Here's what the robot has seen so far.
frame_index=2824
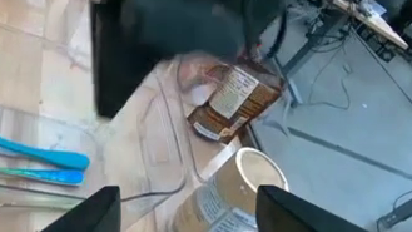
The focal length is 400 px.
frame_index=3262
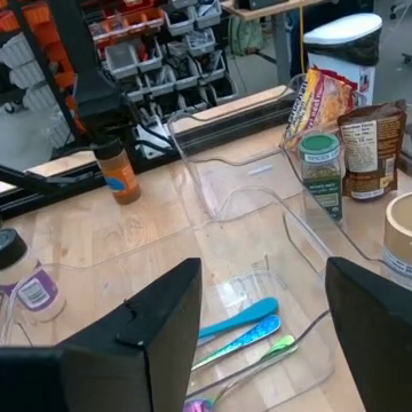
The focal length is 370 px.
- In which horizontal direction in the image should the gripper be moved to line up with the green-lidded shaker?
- right
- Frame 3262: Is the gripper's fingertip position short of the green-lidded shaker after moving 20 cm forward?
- yep
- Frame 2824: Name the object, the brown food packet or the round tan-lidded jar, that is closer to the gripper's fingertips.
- the round tan-lidded jar
